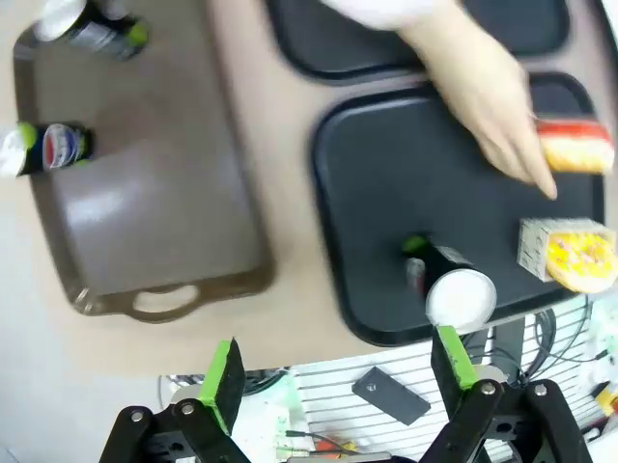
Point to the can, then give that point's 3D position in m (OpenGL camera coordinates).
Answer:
[454,294], at (0.106, -0.043, -0.239)

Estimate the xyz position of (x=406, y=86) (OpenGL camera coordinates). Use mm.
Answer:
(93, 144, -306)

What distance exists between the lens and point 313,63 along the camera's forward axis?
0.306 metres

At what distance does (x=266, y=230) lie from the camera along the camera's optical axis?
1.166 ft

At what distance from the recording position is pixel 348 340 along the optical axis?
38.4 cm

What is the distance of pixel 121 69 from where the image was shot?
0.313 m

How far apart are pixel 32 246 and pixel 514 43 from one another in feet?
2.124

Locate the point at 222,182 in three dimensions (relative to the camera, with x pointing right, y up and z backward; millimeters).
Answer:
(-87, 54, -342)

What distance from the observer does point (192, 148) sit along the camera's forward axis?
1.095ft

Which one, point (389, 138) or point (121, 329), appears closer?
point (389, 138)

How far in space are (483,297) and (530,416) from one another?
0.588 ft

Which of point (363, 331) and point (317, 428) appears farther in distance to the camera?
point (317, 428)

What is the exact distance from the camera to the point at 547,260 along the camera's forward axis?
29.4cm

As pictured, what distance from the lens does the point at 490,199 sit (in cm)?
33.1

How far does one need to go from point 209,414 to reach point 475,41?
0.274 m

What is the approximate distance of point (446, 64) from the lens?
22.6 cm
